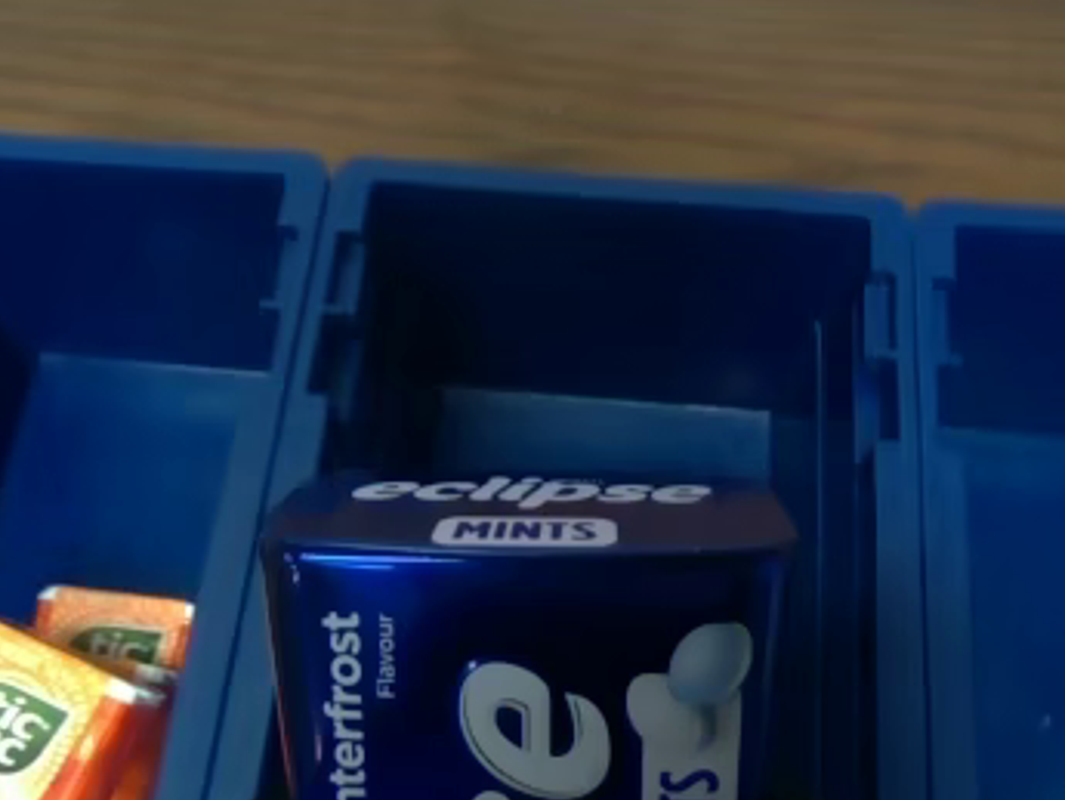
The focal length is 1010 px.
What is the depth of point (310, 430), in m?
0.156
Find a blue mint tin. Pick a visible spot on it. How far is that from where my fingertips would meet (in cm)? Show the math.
Where the fingertips would meet: pixel (577, 772), depth ≈ 9.9 cm
Blue mint tin: pixel (532, 745), depth ≈ 6.6 cm
Forward = object depth − fingertip depth = 6.6 − 9.9 = -3.3 cm
Right of the fingertips ≈ -0.3 cm
Down from the fingertips ≈ -1.2 cm
Straight-line distance = √(forward² + right² + down²) = √((-3.3)² + (-0.3)² + (-1.2)²) = 3.5 cm
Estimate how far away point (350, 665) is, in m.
0.066
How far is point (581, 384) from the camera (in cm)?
23.6
